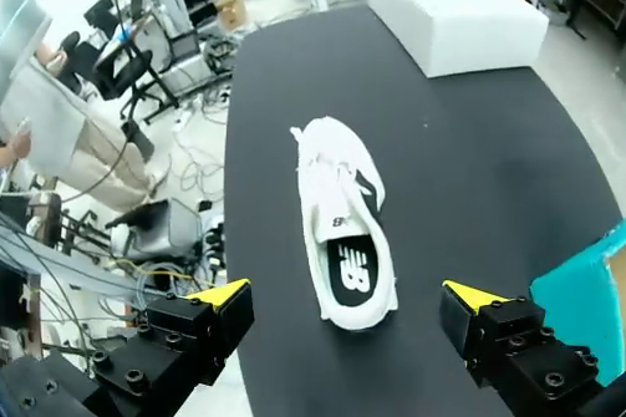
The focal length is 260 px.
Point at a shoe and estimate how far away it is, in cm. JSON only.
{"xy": [341, 191], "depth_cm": 28.9}
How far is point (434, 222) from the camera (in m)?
0.35
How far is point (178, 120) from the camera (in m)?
1.59
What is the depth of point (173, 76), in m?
1.47
